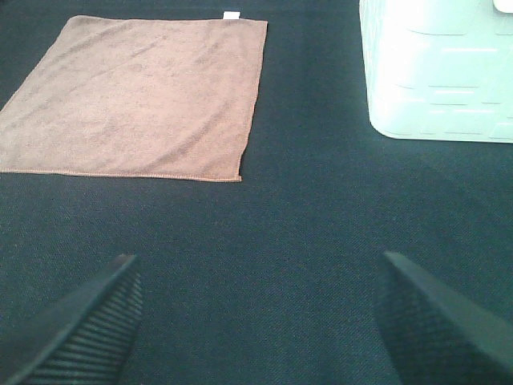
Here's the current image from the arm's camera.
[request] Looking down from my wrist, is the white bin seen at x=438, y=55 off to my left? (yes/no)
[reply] No
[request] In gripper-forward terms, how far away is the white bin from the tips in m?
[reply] 0.286 m
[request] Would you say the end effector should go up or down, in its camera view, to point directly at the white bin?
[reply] Up
